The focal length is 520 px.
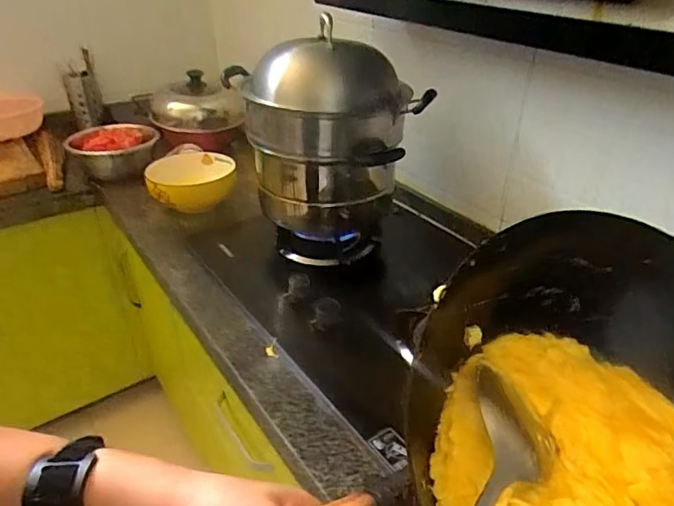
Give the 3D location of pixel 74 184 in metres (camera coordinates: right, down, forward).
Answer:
(-0.657, -0.171, 1.310)

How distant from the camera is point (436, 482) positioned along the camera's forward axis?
367 mm

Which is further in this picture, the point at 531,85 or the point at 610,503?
the point at 531,85

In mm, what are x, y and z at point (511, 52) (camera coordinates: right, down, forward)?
(264, -302, 794)

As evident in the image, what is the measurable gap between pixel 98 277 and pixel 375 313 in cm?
97.6

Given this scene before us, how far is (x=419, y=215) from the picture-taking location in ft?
3.922

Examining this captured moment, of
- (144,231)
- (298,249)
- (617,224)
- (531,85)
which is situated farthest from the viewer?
(144,231)

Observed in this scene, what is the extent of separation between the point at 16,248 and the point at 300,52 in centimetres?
101.9

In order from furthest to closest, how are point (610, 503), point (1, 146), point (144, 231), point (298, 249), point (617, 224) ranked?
point (1, 146), point (144, 231), point (298, 249), point (617, 224), point (610, 503)

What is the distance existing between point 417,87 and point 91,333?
115.4 centimetres

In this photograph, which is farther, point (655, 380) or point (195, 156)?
point (195, 156)

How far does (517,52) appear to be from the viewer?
78.9 centimetres

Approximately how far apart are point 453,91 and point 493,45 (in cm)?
18.3

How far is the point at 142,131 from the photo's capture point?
1438 millimetres

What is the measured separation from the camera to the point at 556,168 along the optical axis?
95.1cm

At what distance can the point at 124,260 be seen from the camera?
4.776 feet

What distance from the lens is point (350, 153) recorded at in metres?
0.895

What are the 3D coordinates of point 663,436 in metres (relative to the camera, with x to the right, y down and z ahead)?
(0.270, 0.151, 0.419)

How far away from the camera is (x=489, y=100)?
0.932m

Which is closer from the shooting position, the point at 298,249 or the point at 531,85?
the point at 531,85

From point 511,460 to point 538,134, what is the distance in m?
0.711

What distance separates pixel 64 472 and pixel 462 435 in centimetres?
26.7

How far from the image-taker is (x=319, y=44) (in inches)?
34.88
